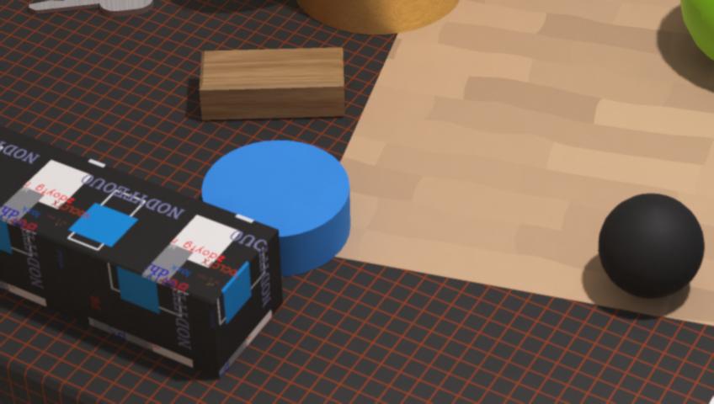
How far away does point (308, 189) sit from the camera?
714 millimetres

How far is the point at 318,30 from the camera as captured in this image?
32.65 inches

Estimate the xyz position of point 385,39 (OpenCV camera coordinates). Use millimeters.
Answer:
(13, -73, 823)

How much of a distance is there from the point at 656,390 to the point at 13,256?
0.802ft

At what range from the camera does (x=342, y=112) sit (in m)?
0.78

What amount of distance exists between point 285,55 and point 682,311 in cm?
20.9

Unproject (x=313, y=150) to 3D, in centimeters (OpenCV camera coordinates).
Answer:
(-1.7, -2.1, 73.2)

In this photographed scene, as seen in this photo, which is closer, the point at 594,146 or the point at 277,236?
the point at 277,236

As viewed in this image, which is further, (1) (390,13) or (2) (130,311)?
(1) (390,13)

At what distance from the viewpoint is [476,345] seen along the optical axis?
0.68 m

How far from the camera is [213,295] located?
64.4 centimetres

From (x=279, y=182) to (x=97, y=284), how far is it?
89 millimetres

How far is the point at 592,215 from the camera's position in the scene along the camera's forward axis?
0.73 m

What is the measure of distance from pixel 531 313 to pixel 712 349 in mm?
69

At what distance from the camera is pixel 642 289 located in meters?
0.68

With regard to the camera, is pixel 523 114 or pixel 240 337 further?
pixel 523 114

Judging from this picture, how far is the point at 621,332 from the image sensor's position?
0.68 m

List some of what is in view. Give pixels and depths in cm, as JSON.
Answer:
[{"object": "block", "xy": [272, 83], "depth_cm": 76.9}, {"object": "ball", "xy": [651, 246], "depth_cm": 66.8}]
